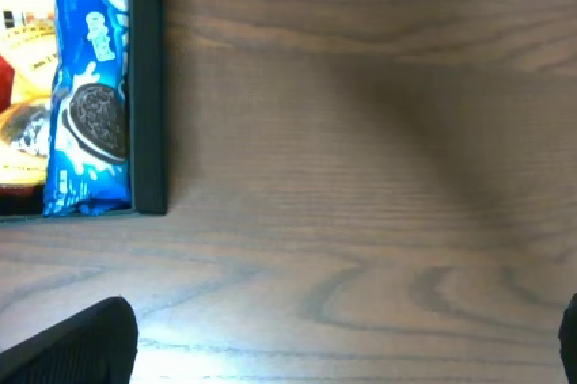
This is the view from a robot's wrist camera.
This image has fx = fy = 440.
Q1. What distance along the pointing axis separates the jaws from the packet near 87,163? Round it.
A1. 15 cm

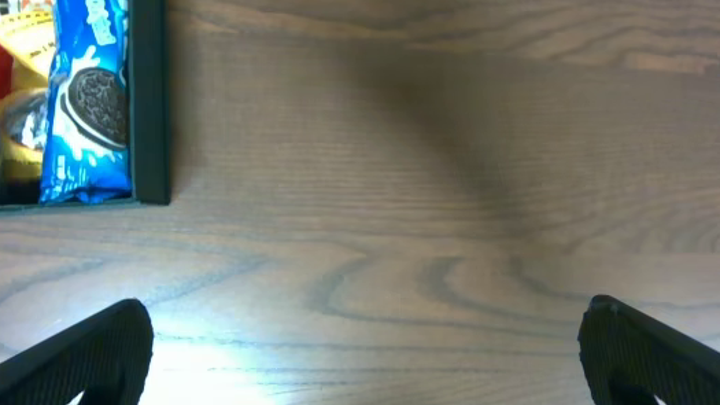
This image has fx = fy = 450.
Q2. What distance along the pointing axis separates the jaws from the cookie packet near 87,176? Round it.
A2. 14 cm

